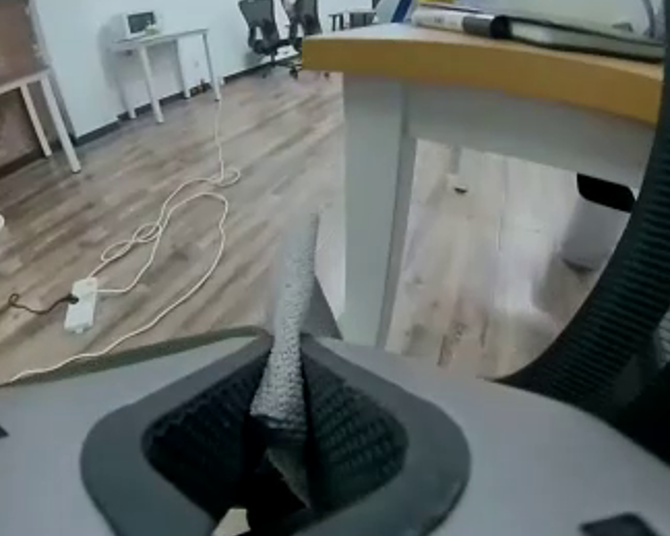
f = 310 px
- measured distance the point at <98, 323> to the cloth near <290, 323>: 107.2 cm
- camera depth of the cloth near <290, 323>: 10.8 cm
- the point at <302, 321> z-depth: 11.0 cm
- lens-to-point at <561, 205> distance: 127.4 cm
